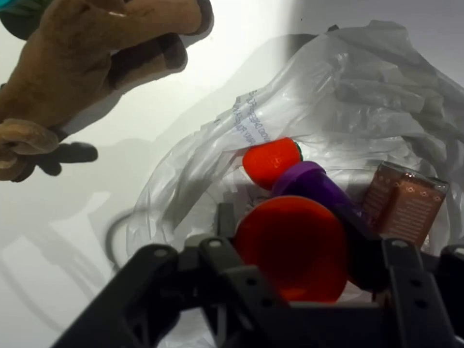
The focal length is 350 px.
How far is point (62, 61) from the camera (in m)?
0.225
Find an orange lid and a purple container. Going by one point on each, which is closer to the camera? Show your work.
Orange lid: at (289, 240), depth ≈ 14.8 cm
Purple container: at (298, 184), depth ≈ 25.3 cm
Comparison: 14.8 < 25.3
Closer: orange lid
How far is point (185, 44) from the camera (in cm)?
29.6
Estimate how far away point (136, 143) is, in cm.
31.5
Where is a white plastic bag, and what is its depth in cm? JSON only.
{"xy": [358, 98], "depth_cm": 27.8}
